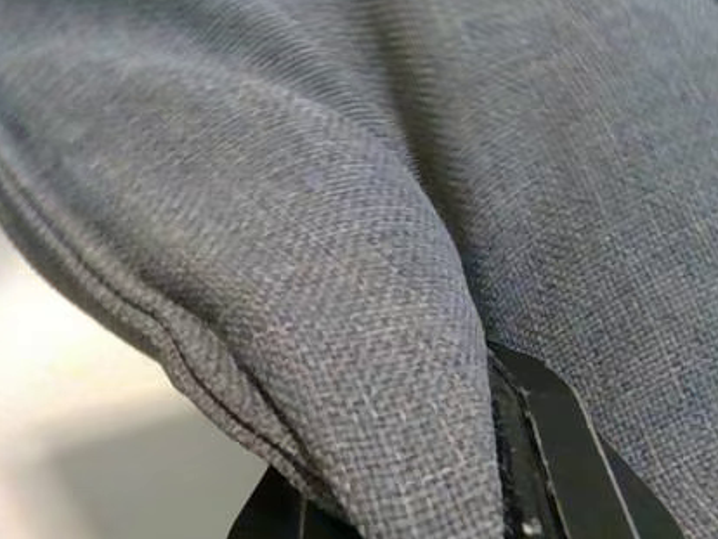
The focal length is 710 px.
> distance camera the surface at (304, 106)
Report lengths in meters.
About 0.095 m
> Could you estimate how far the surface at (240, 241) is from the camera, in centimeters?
About 7.7 cm
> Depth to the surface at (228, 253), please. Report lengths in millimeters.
About 77 mm
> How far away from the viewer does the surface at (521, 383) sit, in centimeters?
About 7.3 cm
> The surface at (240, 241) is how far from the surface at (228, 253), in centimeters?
About 0.2 cm
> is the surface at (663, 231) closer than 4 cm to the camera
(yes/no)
No
